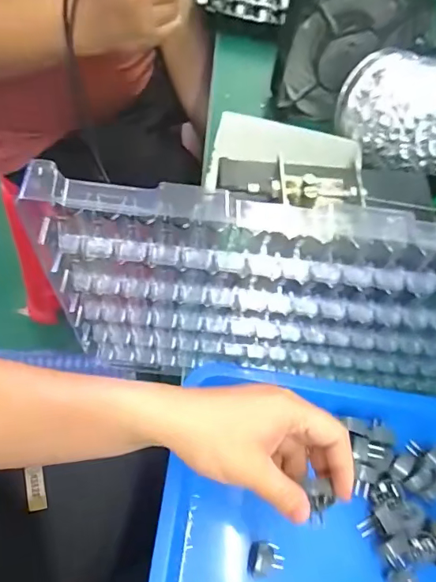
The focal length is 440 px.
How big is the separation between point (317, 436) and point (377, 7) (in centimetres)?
50.9

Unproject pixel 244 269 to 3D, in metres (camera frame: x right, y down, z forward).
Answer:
(0.016, -0.004, 0.292)

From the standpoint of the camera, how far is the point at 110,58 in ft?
2.44

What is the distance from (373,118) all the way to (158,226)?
36.8cm

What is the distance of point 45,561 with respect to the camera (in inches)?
19.81

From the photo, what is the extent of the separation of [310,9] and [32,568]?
736 mm

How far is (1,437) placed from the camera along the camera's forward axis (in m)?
0.31

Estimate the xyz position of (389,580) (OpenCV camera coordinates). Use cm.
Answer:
(15.0, 25.7, 33.8)

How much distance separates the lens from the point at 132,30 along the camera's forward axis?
0.58 metres

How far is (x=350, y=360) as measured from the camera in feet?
1.32

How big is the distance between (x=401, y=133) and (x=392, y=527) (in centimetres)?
39.4

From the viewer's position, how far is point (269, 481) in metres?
0.28

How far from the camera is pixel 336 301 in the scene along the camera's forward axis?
0.33m

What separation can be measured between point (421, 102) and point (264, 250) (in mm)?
317

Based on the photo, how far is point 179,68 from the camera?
0.81 metres

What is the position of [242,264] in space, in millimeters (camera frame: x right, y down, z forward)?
(15, -7, 291)

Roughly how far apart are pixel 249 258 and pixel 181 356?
16.5cm

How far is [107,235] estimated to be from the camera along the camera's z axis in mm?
283
